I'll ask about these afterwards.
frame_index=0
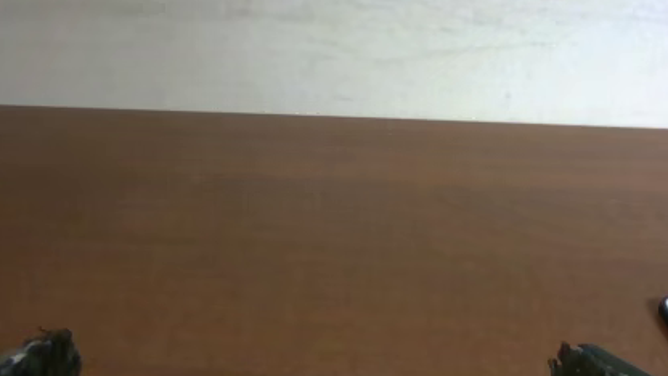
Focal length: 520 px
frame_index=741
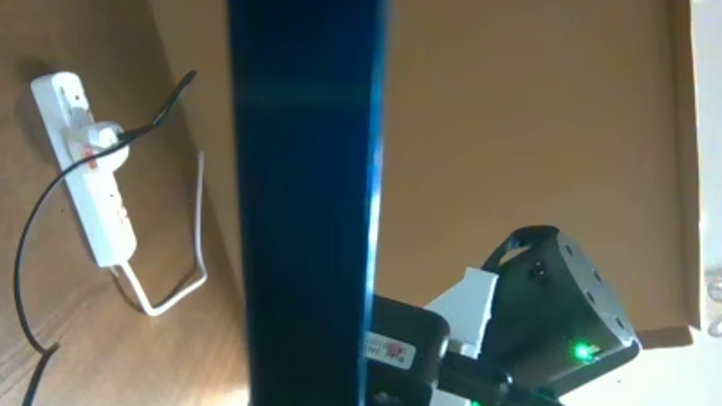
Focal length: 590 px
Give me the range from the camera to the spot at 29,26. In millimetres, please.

584 mm

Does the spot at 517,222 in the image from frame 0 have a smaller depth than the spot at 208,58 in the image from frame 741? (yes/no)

Yes

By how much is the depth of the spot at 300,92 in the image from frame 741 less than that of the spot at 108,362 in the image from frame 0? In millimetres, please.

265 mm

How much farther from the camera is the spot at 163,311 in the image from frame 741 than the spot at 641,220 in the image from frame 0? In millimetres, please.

303 mm

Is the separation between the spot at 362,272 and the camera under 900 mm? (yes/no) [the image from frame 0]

Yes

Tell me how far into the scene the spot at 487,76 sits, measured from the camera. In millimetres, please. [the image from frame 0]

586 mm

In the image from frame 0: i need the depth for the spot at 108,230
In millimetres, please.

426 mm

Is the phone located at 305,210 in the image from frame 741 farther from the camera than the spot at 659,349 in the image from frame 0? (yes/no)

No

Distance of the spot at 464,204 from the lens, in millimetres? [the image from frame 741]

974 mm

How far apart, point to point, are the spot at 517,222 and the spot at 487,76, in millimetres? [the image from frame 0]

214 mm

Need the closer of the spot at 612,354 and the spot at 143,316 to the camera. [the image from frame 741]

The spot at 612,354

